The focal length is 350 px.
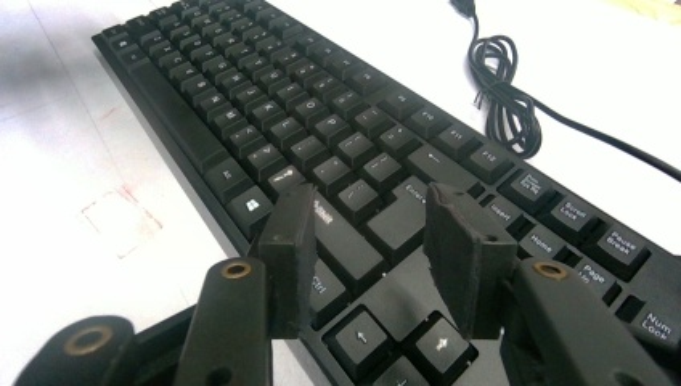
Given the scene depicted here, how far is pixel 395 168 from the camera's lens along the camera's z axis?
0.160 metres

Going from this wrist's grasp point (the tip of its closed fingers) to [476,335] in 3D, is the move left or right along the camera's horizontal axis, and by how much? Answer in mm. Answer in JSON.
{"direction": "right", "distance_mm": 21}

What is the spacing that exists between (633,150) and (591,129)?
0.78 inches

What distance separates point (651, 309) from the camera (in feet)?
0.391

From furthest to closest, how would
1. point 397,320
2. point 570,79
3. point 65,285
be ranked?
point 570,79 → point 65,285 → point 397,320

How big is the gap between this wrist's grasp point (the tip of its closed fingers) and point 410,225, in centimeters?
3.6

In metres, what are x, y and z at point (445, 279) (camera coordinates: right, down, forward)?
(0.026, 0.022, 0.087)

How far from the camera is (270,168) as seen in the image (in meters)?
0.166

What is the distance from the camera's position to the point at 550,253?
13.1cm

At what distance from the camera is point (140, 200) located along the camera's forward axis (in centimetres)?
18.3

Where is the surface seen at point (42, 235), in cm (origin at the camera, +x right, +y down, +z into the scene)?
(-14.7, 2.1, 17.1)

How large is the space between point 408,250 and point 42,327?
0.503 feet

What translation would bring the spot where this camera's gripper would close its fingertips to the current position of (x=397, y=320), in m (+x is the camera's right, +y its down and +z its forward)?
(0.012, 0.039, 0.011)

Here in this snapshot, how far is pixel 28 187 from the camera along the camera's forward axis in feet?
0.627

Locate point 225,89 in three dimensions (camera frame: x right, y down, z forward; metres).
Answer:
(-0.068, -0.061, 0.208)

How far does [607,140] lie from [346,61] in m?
0.141

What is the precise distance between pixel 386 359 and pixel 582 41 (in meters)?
0.284

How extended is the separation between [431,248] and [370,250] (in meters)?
0.044

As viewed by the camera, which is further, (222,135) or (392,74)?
(392,74)

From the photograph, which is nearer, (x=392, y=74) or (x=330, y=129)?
(x=330, y=129)

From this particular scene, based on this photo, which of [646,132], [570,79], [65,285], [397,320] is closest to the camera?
[397,320]

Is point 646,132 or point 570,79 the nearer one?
point 646,132

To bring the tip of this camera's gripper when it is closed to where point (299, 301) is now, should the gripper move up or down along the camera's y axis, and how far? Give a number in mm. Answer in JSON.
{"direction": "down", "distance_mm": 17}

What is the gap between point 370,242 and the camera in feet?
0.474

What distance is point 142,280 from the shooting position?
155mm

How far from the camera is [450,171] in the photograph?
0.517ft

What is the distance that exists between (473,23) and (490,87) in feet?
0.346
